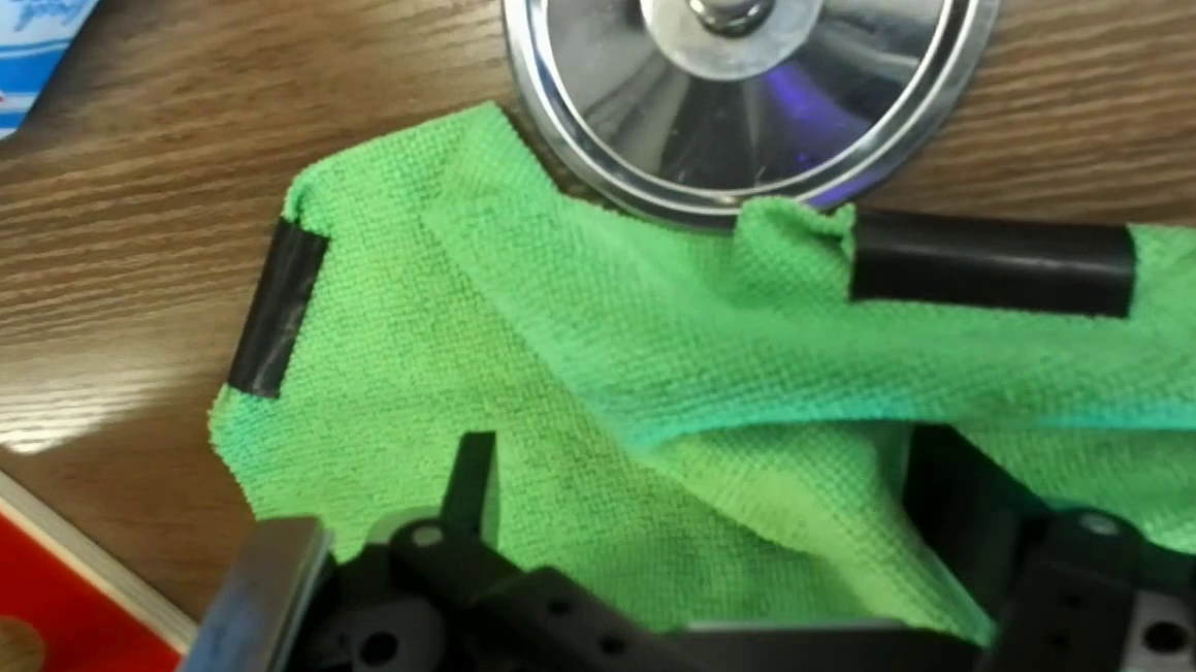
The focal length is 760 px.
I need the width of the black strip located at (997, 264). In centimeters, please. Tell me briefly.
Looks like 1.8 centimetres.
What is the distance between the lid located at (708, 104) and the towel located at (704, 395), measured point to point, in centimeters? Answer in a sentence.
The distance is about 6.8 centimetres.
